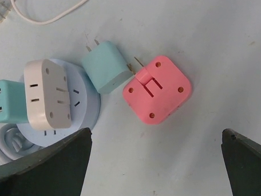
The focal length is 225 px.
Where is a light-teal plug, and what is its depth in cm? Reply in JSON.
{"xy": [106, 67], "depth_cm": 23.6}
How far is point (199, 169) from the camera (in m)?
0.232
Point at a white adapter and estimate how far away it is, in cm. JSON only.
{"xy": [48, 94], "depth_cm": 19.5}
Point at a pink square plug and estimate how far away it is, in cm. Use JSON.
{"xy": [157, 91], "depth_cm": 23.2}
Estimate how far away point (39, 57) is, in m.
0.291
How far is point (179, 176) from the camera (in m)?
0.237
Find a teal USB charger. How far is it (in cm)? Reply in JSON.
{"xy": [0, 101], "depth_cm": 21.0}
